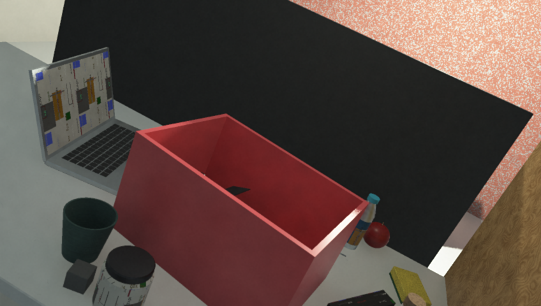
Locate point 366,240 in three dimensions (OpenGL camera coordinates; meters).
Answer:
(0.265, -0.242, -1.234)

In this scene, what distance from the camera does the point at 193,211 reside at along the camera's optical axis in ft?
2.617

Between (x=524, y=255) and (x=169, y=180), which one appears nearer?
(x=169, y=180)

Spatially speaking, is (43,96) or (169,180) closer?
(169,180)

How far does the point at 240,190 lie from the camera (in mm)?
939

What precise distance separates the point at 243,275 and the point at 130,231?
26.4 cm

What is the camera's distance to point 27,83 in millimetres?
1301

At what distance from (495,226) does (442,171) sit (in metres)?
0.347

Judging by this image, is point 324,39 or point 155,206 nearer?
point 155,206

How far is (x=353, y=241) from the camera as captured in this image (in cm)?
118.5

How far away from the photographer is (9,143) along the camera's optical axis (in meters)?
1.020

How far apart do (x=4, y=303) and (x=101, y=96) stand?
2.969ft

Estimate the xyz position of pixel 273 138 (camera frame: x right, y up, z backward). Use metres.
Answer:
(0.010, 0.053, -1.573)

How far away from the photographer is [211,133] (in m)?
1.054

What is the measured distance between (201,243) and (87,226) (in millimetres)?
221

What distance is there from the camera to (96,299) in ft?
2.326

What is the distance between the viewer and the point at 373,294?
38.96 inches
